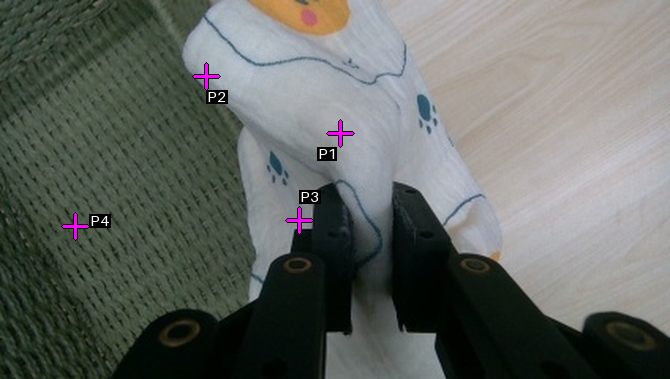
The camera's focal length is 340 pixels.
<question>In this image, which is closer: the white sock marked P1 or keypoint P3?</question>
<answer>the white sock marked P1</answer>
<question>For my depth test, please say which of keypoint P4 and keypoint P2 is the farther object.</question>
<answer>keypoint P4</answer>
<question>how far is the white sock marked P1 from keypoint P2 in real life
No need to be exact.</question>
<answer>5cm</answer>
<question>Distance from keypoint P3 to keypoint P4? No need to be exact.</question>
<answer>29cm</answer>
